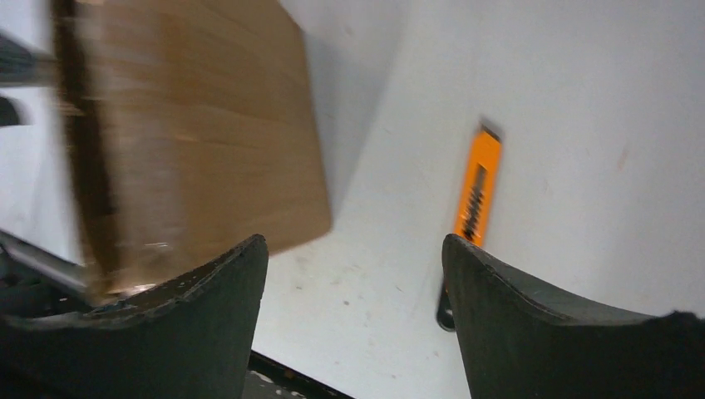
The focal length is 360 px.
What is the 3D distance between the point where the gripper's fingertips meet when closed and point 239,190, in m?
0.087

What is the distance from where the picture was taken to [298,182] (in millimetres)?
276

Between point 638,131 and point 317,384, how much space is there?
1.129ft

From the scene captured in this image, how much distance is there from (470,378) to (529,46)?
0.261 m

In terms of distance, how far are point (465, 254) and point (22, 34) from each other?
23.38 inches

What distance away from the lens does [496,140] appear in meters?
0.280

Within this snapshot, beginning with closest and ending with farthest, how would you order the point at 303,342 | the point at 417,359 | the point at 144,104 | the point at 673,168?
1. the point at 144,104
2. the point at 673,168
3. the point at 417,359
4. the point at 303,342

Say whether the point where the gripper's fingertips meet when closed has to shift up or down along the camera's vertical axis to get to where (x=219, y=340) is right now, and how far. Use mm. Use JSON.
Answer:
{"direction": "down", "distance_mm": 21}

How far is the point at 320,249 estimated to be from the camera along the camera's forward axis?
33.5 cm

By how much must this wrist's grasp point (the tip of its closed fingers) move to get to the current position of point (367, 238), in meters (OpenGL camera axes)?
(0.012, -0.016, -0.172)

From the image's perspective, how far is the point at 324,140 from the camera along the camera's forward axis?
32.9cm

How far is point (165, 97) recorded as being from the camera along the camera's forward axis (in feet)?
0.524

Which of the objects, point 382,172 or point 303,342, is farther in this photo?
point 303,342

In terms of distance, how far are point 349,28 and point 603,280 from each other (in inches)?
11.55

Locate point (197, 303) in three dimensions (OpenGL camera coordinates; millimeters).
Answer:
(-38, -25, -85)

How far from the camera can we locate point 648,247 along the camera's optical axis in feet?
0.854

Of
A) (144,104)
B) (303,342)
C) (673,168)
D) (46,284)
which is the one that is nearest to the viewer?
(144,104)

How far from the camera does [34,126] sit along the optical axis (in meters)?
0.440

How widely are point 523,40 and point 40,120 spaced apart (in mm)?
545

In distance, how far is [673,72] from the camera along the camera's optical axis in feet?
0.826

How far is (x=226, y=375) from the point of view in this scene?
0.339ft

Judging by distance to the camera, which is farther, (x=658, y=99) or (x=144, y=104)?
(x=658, y=99)

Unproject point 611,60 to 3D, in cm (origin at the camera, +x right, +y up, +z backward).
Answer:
(19.0, 10.4, -26.2)

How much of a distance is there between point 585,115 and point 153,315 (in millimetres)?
304

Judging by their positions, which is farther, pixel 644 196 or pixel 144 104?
pixel 644 196

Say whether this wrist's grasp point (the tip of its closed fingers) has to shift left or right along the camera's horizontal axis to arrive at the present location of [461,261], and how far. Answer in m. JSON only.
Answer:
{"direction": "right", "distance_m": 0.037}

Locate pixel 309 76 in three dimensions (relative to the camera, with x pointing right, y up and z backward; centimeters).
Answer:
(-4.3, 11.5, -33.1)
